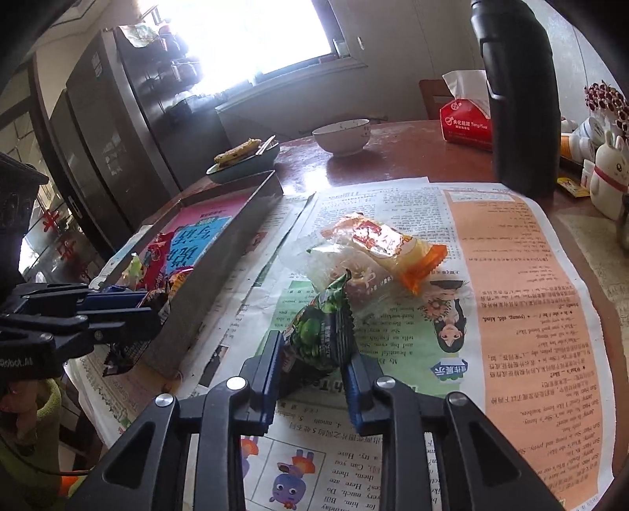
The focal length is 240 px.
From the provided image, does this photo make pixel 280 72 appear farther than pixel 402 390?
Yes

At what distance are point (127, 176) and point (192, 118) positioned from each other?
1.492ft

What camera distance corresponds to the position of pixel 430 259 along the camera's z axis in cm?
15.0

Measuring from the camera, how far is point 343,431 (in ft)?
0.346

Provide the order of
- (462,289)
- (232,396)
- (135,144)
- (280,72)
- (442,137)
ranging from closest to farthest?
(232,396), (462,289), (442,137), (135,144), (280,72)

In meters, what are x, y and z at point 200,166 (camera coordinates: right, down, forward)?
(-0.577, -0.563, 1.066)

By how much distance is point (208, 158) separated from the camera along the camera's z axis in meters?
1.123

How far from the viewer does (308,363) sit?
10.4cm

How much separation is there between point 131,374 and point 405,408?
0.242 meters

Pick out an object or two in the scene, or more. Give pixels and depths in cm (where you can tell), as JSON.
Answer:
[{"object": "orange packet", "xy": [385, 240], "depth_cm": 16.5}, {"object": "green snack packet", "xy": [320, 334], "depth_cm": 10.0}, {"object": "clear bag", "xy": [334, 263]}]

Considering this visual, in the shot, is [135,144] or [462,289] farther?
[135,144]

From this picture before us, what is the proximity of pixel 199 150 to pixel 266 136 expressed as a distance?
42.5 cm

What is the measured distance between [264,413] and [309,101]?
143.4cm

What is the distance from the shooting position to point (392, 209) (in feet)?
0.765

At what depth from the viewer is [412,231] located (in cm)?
20.3

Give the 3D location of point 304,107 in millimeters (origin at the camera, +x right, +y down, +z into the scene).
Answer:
(-41, -939, 1117)

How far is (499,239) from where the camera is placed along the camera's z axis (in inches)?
6.32

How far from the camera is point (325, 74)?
0.959 meters
